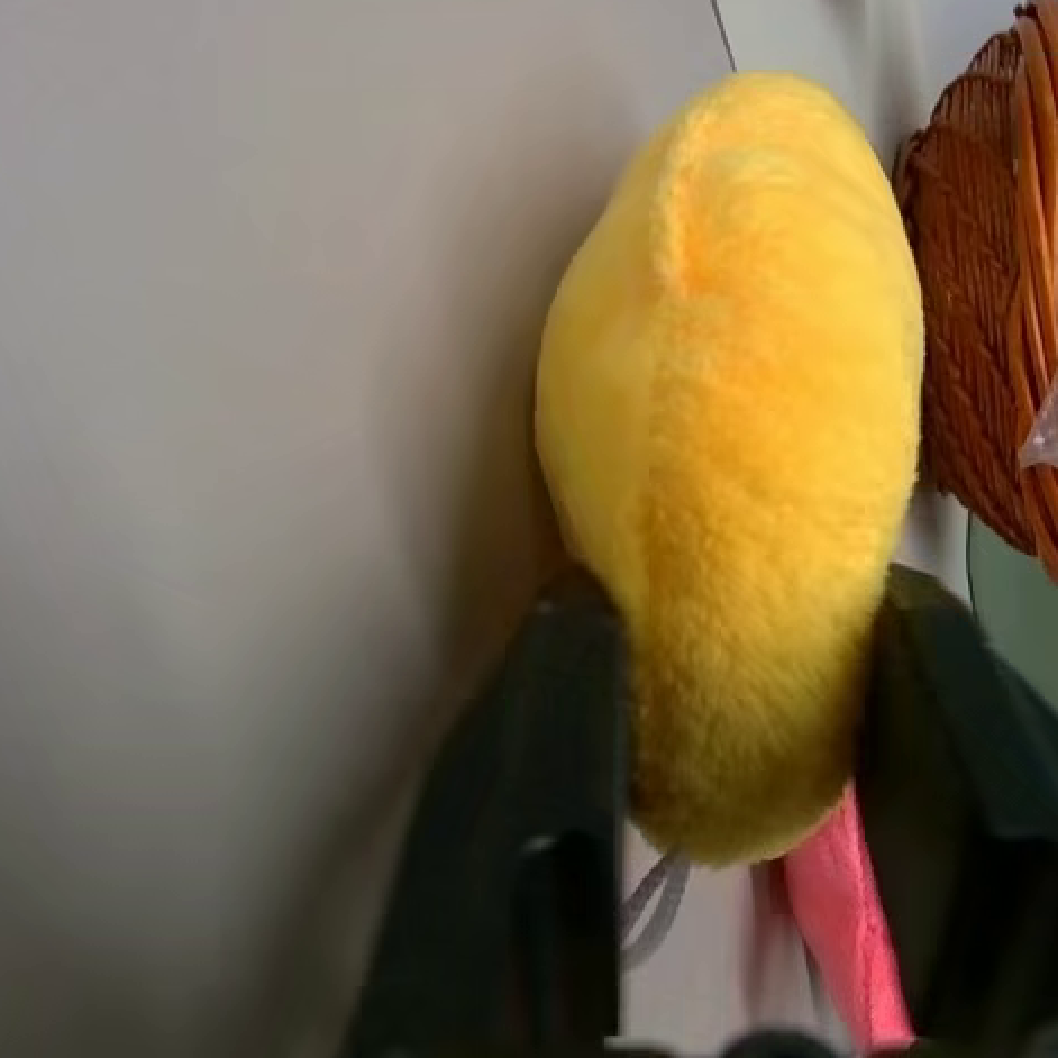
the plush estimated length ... 86 mm
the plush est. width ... 40 mm
